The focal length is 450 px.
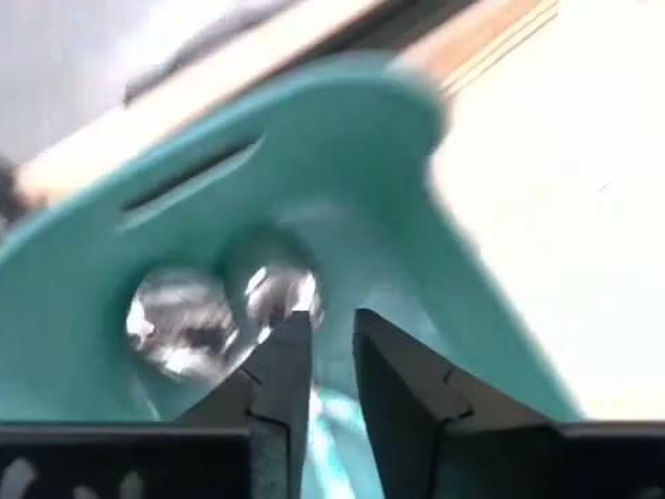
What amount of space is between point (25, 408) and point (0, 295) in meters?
0.035

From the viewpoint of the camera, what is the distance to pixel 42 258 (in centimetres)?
10.0

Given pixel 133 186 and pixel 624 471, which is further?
pixel 133 186

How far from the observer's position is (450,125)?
0.687ft

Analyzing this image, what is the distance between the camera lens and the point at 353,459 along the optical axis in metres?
0.172

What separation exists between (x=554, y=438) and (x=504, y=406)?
25 millimetres

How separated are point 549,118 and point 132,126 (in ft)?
0.618

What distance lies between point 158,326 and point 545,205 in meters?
0.175

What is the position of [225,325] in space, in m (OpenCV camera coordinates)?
(-0.039, 0.027, 0.157)

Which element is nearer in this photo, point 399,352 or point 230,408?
point 230,408

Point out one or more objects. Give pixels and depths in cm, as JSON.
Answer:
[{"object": "teal bin", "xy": [69, 277], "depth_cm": 11.5}]

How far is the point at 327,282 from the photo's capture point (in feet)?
0.593

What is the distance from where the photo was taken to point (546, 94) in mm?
222

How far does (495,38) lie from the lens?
0.725 ft

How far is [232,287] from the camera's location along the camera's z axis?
16.2 cm

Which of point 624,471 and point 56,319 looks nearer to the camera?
point 624,471

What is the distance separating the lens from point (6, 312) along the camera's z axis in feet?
0.326

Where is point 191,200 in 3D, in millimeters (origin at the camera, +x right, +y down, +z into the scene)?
(-41, -14, 127)
